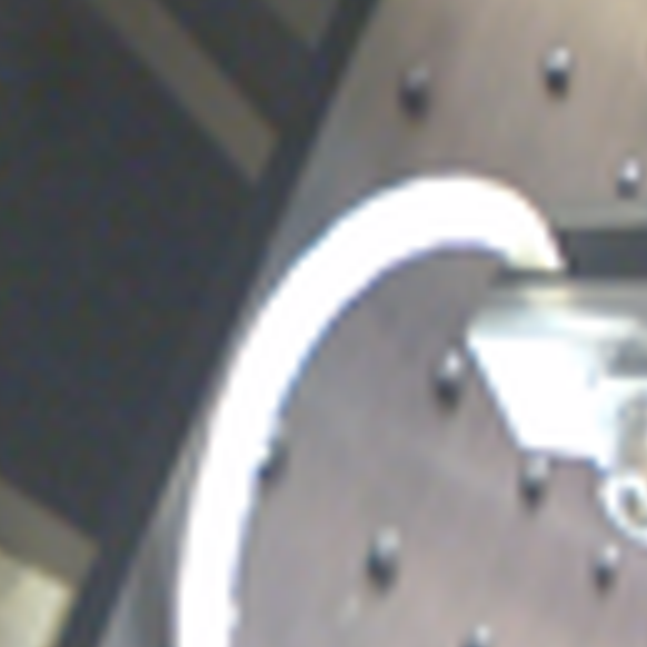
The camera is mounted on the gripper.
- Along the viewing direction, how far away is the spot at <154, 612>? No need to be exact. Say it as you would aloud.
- five inches
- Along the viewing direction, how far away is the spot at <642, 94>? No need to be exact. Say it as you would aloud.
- eight inches
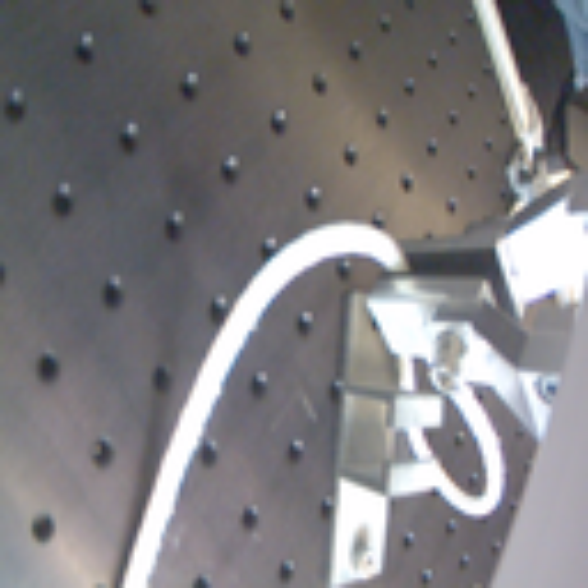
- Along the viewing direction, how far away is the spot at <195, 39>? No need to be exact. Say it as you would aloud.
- six inches
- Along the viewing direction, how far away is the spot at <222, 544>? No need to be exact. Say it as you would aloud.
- six inches
